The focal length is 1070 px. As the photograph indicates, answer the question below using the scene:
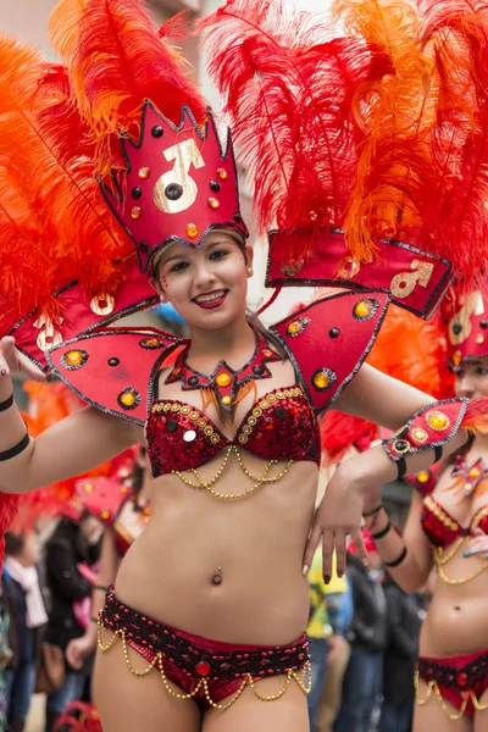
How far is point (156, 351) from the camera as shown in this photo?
276 cm

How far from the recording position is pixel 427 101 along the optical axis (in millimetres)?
2760

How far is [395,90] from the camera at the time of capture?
2711 mm

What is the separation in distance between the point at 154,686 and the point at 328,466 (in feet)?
4.65

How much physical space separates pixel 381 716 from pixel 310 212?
4990mm

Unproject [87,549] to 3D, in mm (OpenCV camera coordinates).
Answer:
(-878, 1029, 5980)

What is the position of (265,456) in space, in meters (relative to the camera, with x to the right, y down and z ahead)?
(0.05, 0.21, 2.49)

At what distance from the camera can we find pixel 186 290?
8.36 ft

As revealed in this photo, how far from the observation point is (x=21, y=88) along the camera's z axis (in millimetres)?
2814

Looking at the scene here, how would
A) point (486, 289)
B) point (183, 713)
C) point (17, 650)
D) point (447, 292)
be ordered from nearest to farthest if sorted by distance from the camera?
point (183, 713) → point (447, 292) → point (486, 289) → point (17, 650)

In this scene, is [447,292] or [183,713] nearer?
[183,713]

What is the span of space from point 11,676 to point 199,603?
10.3 feet

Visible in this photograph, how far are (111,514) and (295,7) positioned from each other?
2.59 meters

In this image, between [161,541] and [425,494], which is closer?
[161,541]

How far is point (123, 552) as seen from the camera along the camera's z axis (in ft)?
15.5

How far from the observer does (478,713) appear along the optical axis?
3.42 metres

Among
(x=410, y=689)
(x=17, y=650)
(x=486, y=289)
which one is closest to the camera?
(x=486, y=289)

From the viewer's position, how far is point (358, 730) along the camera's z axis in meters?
6.57

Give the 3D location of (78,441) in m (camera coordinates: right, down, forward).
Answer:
(-0.42, 0.19, 2.69)

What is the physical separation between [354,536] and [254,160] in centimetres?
106

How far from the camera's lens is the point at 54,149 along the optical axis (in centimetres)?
283

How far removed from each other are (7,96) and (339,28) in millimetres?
892
